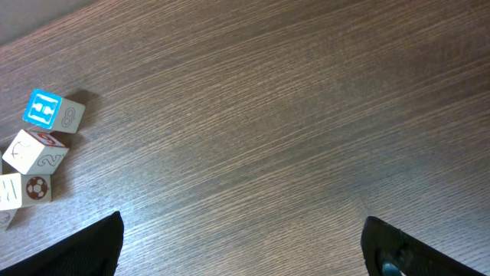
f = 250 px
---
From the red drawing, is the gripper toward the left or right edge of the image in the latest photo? right
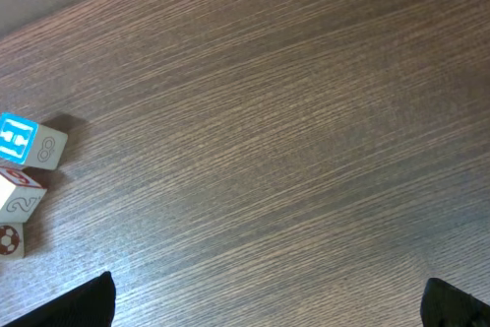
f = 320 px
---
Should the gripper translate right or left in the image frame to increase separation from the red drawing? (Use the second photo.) right
